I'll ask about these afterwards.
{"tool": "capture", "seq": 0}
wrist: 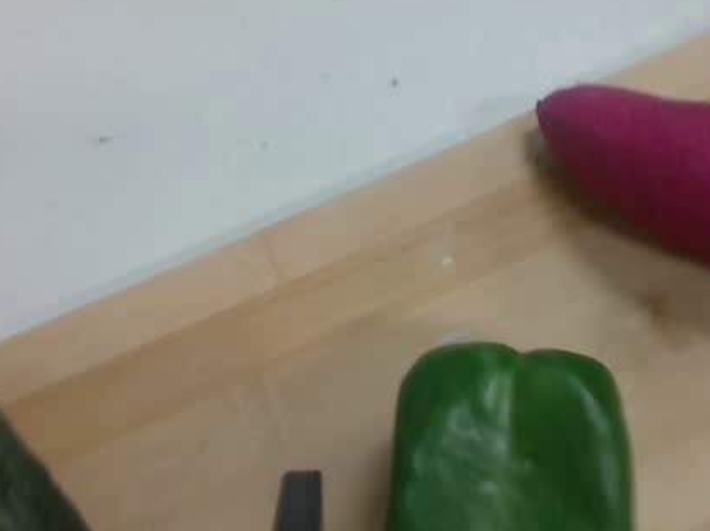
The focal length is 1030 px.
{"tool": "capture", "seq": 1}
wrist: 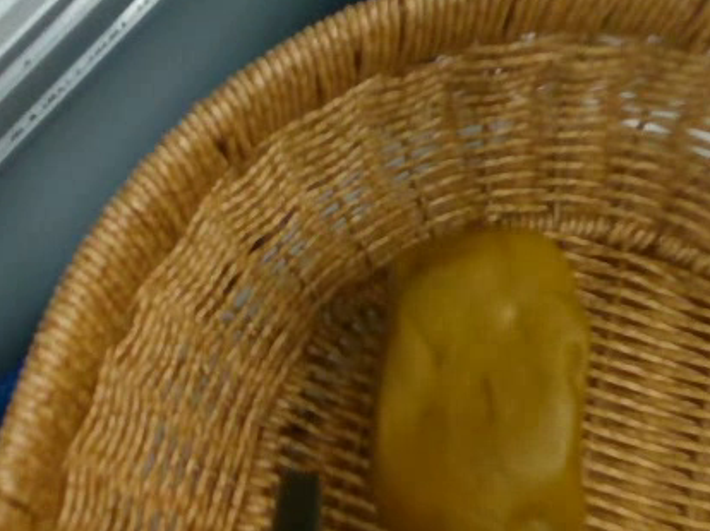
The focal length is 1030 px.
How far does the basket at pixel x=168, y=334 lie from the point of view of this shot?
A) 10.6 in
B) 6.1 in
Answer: A
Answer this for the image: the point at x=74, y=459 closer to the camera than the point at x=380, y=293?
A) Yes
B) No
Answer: A
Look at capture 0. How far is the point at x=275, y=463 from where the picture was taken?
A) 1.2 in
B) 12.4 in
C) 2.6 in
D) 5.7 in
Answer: B
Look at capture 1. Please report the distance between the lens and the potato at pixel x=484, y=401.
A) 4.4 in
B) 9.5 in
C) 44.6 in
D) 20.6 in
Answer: B
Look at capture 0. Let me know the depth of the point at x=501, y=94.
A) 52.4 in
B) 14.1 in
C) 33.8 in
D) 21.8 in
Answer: B
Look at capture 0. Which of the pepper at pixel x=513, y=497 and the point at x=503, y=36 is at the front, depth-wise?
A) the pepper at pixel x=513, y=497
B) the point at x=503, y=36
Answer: A
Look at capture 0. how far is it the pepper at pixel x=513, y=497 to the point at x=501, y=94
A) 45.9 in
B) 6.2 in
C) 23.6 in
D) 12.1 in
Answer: B
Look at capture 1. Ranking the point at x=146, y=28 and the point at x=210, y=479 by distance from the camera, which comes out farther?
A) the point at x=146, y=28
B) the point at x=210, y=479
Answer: A
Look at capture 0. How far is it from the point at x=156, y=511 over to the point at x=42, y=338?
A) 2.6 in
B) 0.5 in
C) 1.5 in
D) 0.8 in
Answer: A
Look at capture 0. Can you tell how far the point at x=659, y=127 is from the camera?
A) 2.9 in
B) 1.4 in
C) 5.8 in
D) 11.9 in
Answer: D
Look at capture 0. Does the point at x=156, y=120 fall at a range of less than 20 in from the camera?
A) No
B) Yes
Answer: B
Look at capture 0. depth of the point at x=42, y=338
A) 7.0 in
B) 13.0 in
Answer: B
